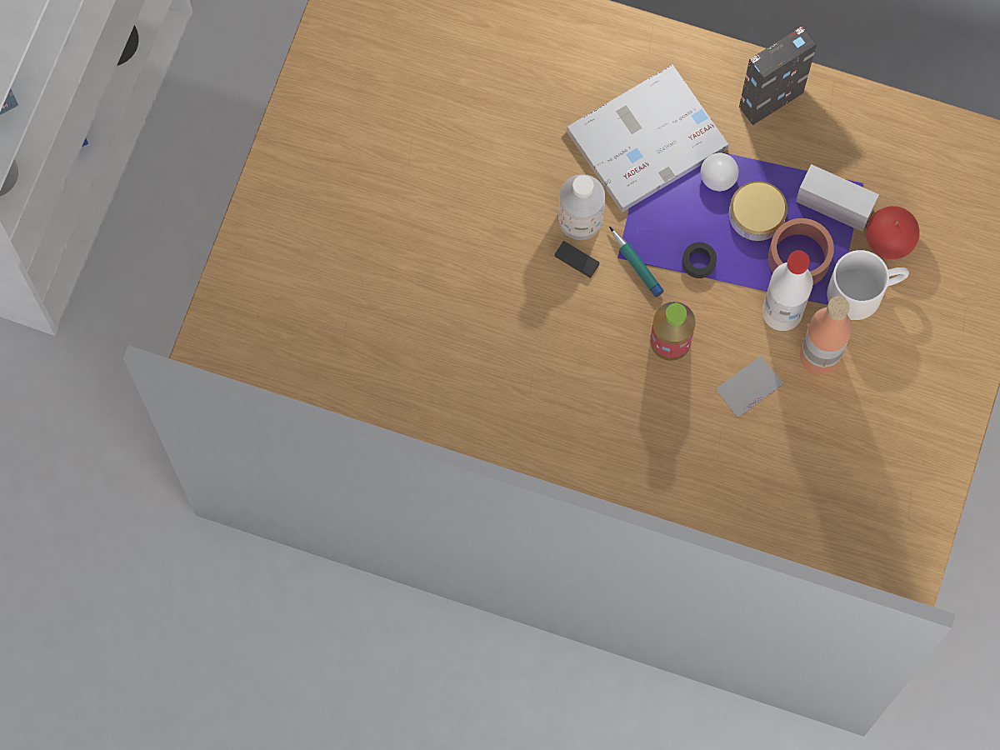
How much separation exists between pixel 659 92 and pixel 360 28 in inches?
18.47

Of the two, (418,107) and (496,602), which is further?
(496,602)

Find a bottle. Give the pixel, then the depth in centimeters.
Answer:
(581, 207), 390.8 centimeters

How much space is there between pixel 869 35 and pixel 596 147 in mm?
650

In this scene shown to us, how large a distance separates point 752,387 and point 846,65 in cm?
85.5

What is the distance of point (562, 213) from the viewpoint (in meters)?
3.95

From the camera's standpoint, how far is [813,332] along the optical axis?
382.1cm

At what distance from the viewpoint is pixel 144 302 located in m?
4.71

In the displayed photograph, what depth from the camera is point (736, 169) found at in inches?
157.31

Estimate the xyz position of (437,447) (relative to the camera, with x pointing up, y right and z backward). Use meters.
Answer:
(-0.100, -0.086, -3.690)

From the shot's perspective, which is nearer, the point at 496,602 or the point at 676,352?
the point at 676,352

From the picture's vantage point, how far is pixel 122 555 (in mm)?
4584

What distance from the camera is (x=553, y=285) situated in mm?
3993

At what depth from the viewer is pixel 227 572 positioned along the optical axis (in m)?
4.58

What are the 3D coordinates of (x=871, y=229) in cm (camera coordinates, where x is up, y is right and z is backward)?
(21.4, 54.7, -395.9)

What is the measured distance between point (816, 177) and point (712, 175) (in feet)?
0.50

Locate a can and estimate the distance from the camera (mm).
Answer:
(757, 210), 3987 mm

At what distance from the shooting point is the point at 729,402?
394.0 cm
